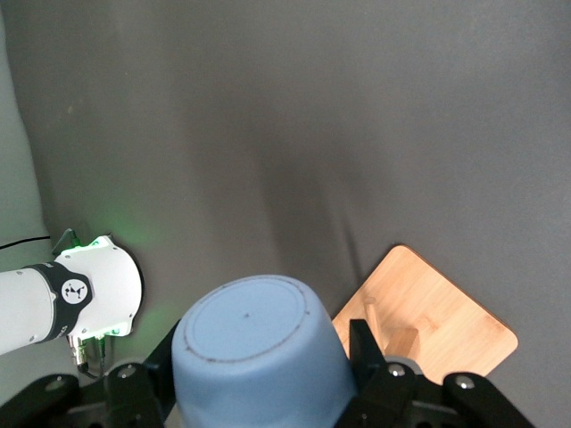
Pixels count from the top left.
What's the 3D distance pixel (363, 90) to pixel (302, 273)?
9.8 inches
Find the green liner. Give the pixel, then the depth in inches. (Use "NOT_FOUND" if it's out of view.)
NOT_FOUND
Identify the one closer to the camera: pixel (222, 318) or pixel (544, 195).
pixel (222, 318)
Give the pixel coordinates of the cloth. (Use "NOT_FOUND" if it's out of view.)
NOT_FOUND
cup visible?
yes
